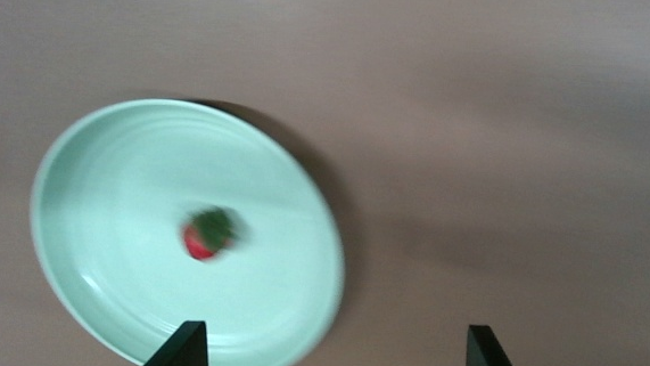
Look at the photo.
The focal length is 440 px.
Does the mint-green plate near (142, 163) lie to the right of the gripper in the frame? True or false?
false
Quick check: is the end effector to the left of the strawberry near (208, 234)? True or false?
false
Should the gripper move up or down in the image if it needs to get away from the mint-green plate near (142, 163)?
down
